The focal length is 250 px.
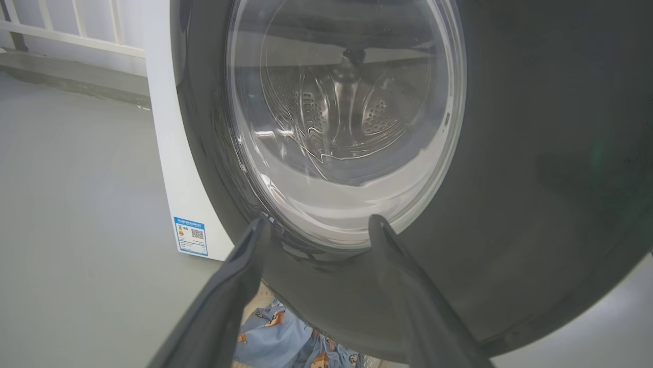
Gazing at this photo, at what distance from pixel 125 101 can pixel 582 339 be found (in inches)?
75.08

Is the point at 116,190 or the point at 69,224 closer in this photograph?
the point at 69,224

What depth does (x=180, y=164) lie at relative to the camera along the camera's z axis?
0.447m

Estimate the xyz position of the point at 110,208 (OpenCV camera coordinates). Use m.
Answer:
(-0.573, 0.082, 0.656)

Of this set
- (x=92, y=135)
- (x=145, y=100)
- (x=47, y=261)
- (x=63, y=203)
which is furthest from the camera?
(x=145, y=100)

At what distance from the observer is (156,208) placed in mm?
693

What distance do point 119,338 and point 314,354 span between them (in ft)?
1.126

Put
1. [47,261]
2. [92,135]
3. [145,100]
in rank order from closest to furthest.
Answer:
[47,261], [92,135], [145,100]

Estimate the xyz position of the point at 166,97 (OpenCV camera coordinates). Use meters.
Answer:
(-0.245, -0.124, 0.384)

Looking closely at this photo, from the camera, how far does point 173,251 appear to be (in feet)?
1.948

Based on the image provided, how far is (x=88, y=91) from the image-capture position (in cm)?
112.0

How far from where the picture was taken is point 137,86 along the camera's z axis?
1197 mm

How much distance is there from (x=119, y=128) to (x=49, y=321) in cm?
81.4

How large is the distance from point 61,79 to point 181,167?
1.242 metres

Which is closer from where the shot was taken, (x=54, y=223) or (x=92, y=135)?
(x=54, y=223)

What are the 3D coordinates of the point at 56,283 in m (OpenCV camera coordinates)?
(-0.535, 0.208, 0.472)

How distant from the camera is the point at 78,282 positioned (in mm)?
485

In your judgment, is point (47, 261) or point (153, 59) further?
point (47, 261)

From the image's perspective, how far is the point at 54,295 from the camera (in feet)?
1.486

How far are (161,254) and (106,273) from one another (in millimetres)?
106

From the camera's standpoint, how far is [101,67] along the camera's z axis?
4.060ft

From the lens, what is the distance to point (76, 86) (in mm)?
1111

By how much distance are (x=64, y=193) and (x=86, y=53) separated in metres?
0.992
